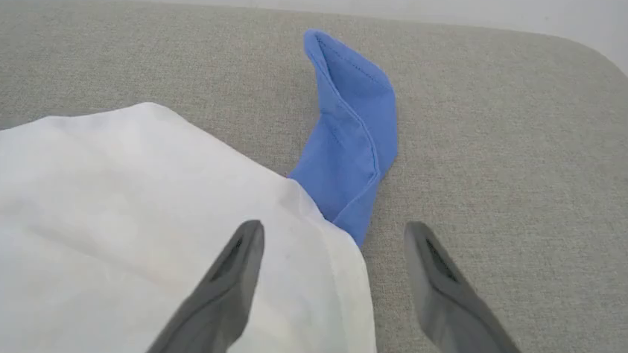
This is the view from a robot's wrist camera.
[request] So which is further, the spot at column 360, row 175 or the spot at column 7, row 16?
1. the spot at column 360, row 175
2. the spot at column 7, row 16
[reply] 2
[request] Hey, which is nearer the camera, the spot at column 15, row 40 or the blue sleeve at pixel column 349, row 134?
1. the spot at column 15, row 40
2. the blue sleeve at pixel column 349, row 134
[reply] 2
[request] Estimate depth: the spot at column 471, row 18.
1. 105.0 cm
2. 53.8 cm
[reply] 2
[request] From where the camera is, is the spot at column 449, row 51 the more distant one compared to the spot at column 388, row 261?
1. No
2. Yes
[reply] 2
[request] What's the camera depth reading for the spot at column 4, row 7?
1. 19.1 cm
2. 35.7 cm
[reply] 2
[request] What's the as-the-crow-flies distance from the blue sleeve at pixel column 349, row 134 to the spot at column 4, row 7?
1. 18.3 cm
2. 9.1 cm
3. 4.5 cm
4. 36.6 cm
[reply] 4
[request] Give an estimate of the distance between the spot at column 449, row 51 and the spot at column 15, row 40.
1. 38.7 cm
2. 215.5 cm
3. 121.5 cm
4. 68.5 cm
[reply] 1
